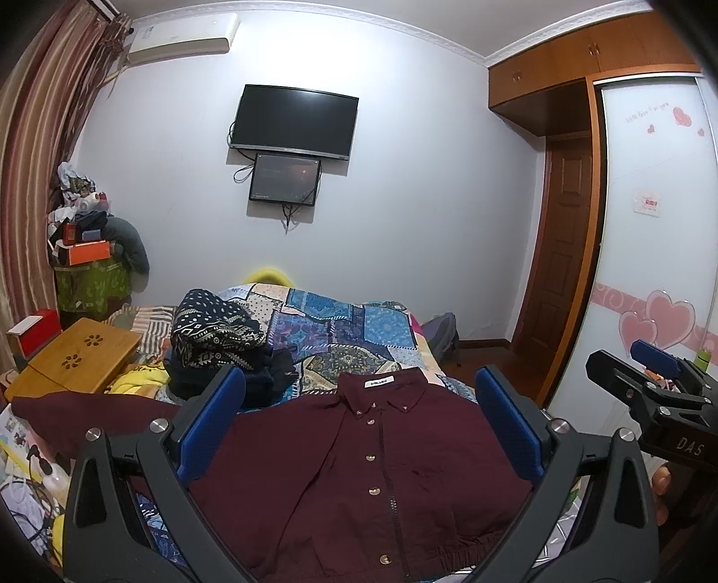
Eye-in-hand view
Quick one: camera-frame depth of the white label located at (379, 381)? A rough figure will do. approximately 23 in
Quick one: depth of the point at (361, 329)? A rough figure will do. approximately 39 in
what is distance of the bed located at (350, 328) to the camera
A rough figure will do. approximately 38 in
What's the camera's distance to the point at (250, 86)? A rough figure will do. approximately 50 in
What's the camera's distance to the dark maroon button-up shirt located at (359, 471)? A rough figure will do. approximately 12 in
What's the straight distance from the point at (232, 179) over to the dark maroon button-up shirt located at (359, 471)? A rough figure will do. approximately 66 in
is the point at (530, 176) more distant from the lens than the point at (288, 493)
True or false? true
